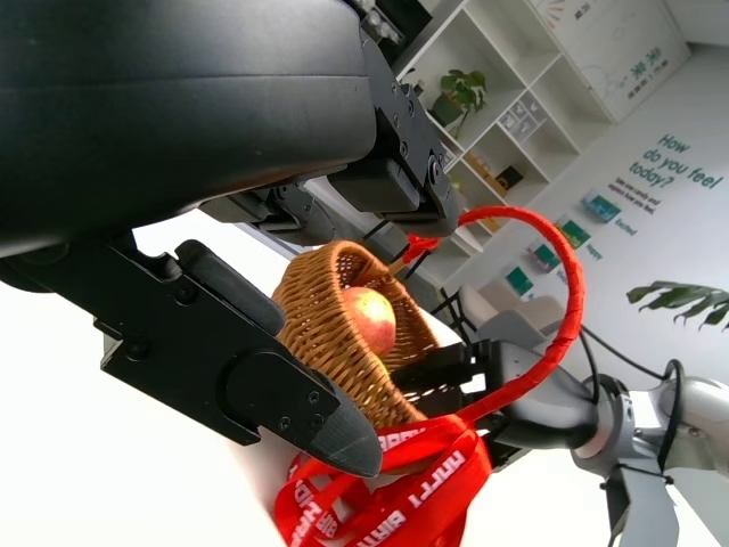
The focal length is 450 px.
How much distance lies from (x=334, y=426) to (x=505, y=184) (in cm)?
429.8

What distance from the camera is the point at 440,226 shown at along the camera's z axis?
0.514 ft

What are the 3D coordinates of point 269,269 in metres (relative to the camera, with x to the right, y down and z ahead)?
(-0.110, -0.004, 0.491)

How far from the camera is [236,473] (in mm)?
265

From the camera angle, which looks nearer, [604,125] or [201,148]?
[201,148]

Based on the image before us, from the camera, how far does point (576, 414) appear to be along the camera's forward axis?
320 millimetres

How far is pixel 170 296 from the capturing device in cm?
8.2

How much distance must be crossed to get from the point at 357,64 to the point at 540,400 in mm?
285

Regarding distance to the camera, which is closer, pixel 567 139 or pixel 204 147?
pixel 204 147

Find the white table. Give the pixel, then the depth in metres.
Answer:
(104, 457), 0.218 metres

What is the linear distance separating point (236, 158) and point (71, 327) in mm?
253

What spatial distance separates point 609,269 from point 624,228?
0.334m

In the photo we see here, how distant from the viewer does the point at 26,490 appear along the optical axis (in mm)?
186

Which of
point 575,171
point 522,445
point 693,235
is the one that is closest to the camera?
point 522,445

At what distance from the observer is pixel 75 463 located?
8.15 inches

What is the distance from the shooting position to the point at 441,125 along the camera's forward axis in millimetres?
3584

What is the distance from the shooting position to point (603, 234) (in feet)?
10.616

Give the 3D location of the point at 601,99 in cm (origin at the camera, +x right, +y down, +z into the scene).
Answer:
(185.5, -139.5, 359.2)
